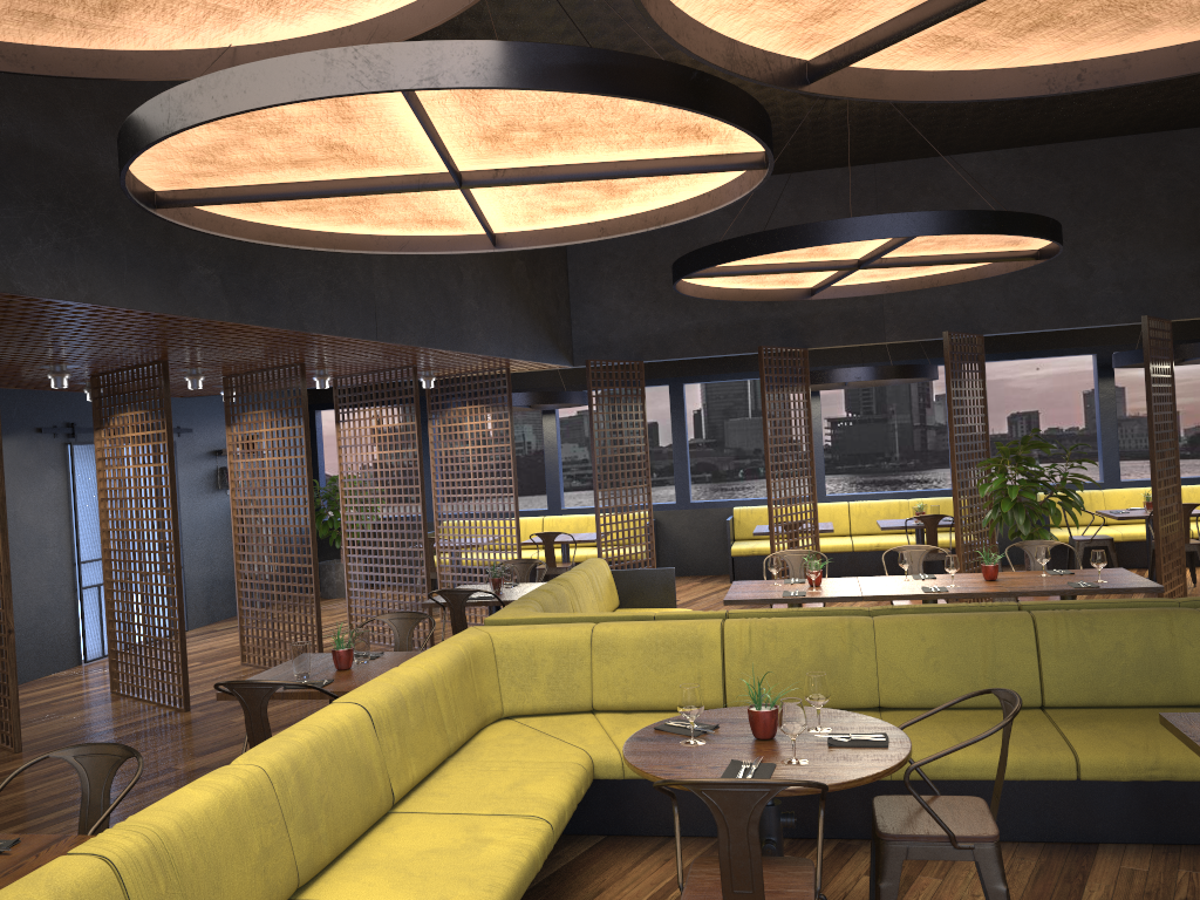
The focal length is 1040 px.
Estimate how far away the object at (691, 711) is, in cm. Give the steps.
Endpoints: (689, 685), (694, 746)
True size ~ 21.9 cm
Size in the image = sqrt((694 - 689)**2 + (746 - 685)**2) = 61 px
Distance from the camera = focal length * true size / size in the image = 1040 * 21.9 / 61 = 373.4 cm
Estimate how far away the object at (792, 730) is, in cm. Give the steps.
Endpoints: (792, 697), (794, 764)
True size ~ 22.3 cm
Size in the image = sqrt((794 - 792)**2 + (764 - 697)**2) = 67 px
Distance from the camera = focal length * true size / size in the image = 1040 * 22.3 / 67 = 346.1 cm
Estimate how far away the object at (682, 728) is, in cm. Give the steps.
Endpoints: (656, 723), (715, 731)
True size ~ 22.2 cm
Size in the image = sqrt((715 - 656)**2 + (731 - 723)**2) = 60 px
Distance from the camera = focal length * true size / size in the image = 1040 * 22.2 / 60 = 384.8 cm
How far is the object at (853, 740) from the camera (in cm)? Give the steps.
Endpoints: (826, 740), (889, 740)
True size ~ 22.0 cm
Size in the image = 889 - 826 = 63 px
Distance from the camera = focal length * true size / size in the image = 1040 * 22.0 / 63 = 363.2 cm
